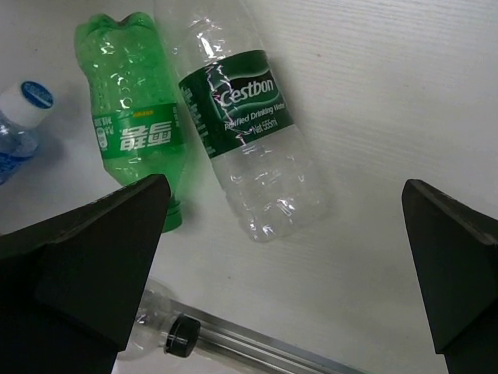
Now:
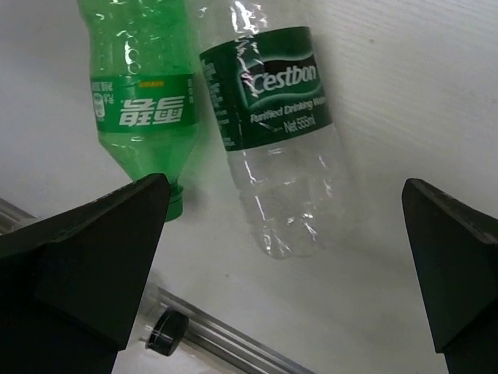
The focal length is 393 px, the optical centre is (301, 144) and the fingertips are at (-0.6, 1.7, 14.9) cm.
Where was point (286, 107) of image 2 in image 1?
[252, 114]
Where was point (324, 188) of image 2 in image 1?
[295, 178]
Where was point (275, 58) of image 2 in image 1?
[237, 77]
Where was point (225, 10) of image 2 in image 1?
[194, 45]
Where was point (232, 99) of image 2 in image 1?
[208, 114]
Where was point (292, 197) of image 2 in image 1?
[267, 187]
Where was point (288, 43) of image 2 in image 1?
[246, 63]
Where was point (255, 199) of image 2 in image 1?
[238, 194]
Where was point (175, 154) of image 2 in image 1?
[169, 172]
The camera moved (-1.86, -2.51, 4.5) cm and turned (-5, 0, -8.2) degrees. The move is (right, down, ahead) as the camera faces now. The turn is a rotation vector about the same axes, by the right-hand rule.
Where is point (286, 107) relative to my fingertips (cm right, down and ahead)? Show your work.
In image 1: (252, 114)
Lens distortion: small
Corrected for the turn = (252, 114) rotated by (5, 0, 8.2) degrees = (259, 73)
Disparity in y = 73 − 107 = -34 px
Pixels from centre = 73 − 144 = -71 px
Depth = (focal length × move down − pixels from centre × move ahead) ÷ disparity = (393 × (-2.51) − (-71) × 4.5) ÷ (-34) = (-986.43 − (-319.5)) ÷ (-34) = -666.93 ÷ (-34) = 19.6 cm
Right of the camera = (x − centre x) × depth ÷ focal length = (286 − 301) × 19.6 ÷ 393 = -0.7 cm
Down from the camera = (y − centre y) × depth ÷ focal length = (107 − 144) × 19.6 ÷ 393 = -1.8 cm
From the fingertips = (right, down, depth) − fingertips = (-0.7, -1.8, 19.6) − (-0.6, 1.7, 14.9) = (-0.1, -3.5, 4.7) cm
If I closed now, would that point be between the fingertips? no
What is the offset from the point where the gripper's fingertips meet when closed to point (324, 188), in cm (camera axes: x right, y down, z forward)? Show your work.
In image 1: (295, 178)
Lens distortion: small
Corrected for the turn = (295, 178) rotated by (5, 0, 8.2) degrees = (293, 143)
Disparity in y = 143 − 188 = -45 px
Pixels from centre = 143 − 144 = -1 px
Depth = (focal length × move down − pixels from centre × move ahead) ÷ disparity = (393 × (-2.51) − (-1) × 4.5) ÷ (-45) = (-986.43 − (-4.5)) ÷ (-45) = -981.93 ÷ (-45) = 21.8 cm
Right of the camera = (x − centre x) × depth ÷ focal length = (324 − 301) × 21.8 ÷ 393 = 1.3 cm
Down from the camera = (y − centre y) × depth ÷ focal length = (188 − 144) × 21.8 ÷ 393 = 2.4 cm
From the fingertips = (right, down, depth) − fingertips = (1.3, 2.4, 21.8) − (-0.6, 1.7, 14.9) = (1.9, 0.7, 6.9) cm
If I closed now, would that point be between the fingertips? no
